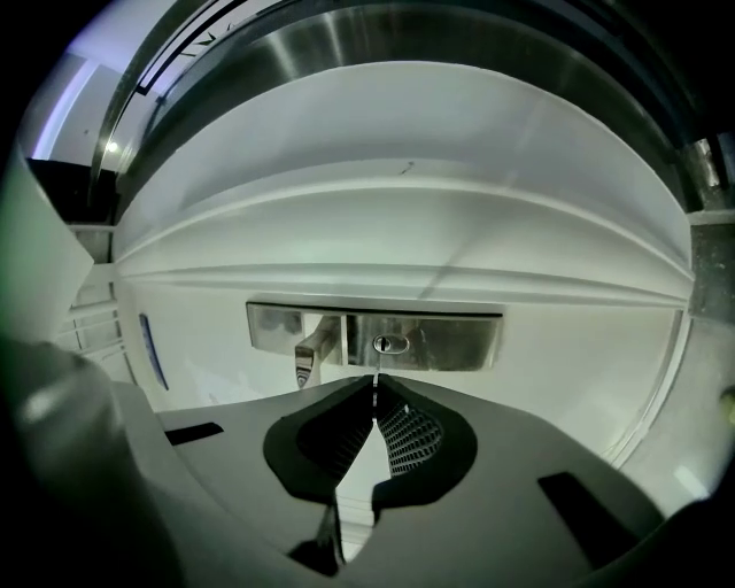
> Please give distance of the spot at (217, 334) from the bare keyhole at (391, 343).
I'd say 30.2 centimeters.
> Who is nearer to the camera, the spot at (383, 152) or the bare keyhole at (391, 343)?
The spot at (383, 152), I think.
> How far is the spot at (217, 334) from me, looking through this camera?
Somewhere near 24.5 centimeters.
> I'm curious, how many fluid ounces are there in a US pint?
There are 16 US fluid ounces in a US pint.
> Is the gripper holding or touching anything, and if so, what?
A small, thin object at its tips
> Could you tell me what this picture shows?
A gripper with dark, ribbed fingers reaches toward a white door with a metal plate, a handle and a keyhole, seen sideways through a wide fisheye lens.
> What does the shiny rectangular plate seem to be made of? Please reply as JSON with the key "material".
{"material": "metal"}
